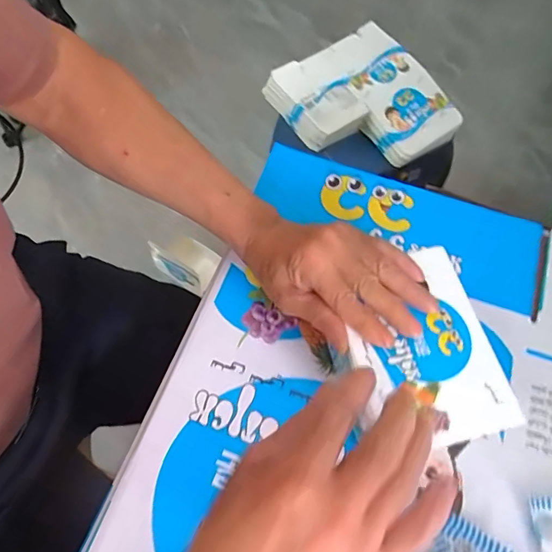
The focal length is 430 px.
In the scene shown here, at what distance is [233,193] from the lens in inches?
14.85

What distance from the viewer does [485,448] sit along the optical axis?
354 millimetres

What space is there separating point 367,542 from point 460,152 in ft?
4.500

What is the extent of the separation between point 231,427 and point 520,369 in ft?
0.864

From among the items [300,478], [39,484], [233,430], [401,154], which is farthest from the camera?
[401,154]

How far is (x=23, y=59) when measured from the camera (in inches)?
11.77

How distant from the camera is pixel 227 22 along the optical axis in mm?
1538

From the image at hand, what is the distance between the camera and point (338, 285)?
1.064ft

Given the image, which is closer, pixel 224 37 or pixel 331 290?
pixel 331 290

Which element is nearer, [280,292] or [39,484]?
[280,292]

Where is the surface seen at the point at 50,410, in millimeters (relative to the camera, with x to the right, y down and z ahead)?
(-218, 130, 406)

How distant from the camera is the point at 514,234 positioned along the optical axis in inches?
18.92

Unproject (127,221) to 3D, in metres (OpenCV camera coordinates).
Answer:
(-0.398, -0.145, 1.136)

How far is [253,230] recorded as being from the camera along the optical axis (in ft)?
1.198

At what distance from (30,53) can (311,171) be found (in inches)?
11.23

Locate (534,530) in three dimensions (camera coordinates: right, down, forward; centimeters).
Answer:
(19.7, 19.5, 33.6)

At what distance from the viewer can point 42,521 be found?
41.7cm

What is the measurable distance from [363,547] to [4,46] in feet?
1.214

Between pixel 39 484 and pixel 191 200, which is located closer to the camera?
pixel 191 200

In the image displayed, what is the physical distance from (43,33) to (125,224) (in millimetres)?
853

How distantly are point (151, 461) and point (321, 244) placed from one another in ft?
0.967

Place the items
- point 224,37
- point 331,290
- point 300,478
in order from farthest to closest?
point 224,37, point 331,290, point 300,478

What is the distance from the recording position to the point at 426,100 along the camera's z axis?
784 mm
